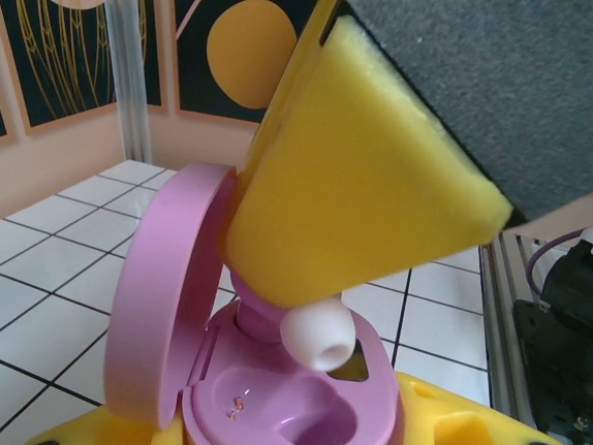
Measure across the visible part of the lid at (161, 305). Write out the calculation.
Real size ≈ 4.1 cm
Endpoints: (130, 419), (202, 163)
Apparent size = √((202 − 130)² + (419 − 163)²) = 266 px
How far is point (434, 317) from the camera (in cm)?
50.8
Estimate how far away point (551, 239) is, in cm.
69.6
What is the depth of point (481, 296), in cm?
55.2
